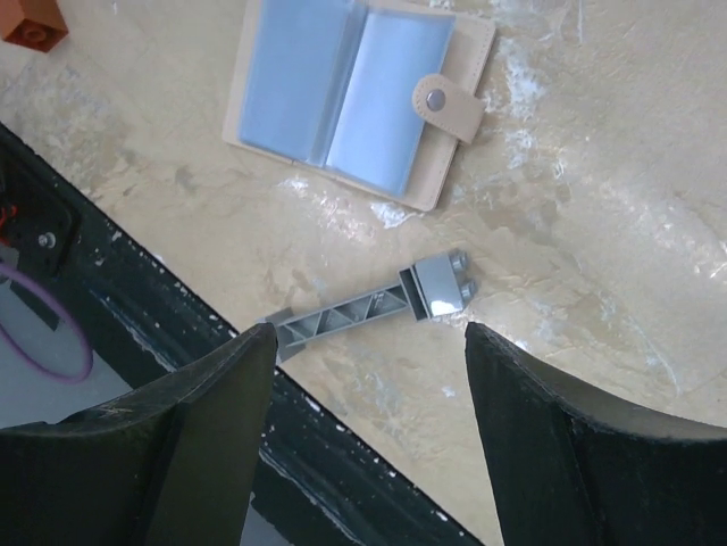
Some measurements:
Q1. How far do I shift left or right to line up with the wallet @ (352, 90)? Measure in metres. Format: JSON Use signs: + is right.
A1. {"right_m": -0.010}

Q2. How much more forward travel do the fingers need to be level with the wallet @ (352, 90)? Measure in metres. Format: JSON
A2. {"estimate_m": 0.166}

